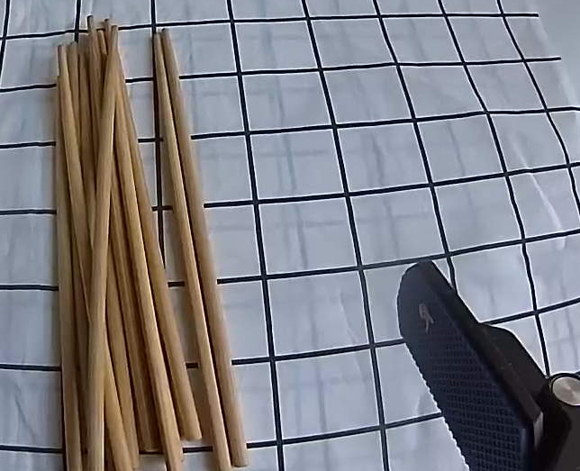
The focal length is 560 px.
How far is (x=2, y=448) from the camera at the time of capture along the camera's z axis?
0.216 meters

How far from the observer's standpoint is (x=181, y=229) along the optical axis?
0.260 metres

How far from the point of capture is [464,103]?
0.311 metres

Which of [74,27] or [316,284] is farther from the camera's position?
[74,27]

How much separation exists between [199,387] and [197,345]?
2.0 cm

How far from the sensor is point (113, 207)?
25.5 centimetres

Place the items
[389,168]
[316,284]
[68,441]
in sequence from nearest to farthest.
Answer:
[68,441], [316,284], [389,168]

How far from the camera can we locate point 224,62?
0.991ft

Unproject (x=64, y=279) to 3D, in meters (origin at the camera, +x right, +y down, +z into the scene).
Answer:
(-0.103, 0.023, 0.244)

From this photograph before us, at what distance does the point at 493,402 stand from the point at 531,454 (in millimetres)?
12

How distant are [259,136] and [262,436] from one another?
0.151m

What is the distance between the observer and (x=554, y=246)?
28.7 centimetres

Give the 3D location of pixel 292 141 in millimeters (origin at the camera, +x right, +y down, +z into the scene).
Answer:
(1, -49, 291)

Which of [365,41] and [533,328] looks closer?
[533,328]

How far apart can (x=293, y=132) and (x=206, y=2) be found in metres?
0.104

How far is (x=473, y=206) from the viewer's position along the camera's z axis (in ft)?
0.949

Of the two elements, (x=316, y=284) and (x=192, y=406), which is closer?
(x=192, y=406)

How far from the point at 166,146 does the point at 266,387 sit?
0.130 m

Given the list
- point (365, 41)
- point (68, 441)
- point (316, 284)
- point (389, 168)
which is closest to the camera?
point (68, 441)

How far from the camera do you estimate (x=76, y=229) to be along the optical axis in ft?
0.812

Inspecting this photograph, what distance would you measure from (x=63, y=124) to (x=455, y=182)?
0.211 metres

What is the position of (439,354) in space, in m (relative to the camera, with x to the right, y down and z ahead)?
(0.029, 0.023, 0.101)

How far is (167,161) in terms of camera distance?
273 mm
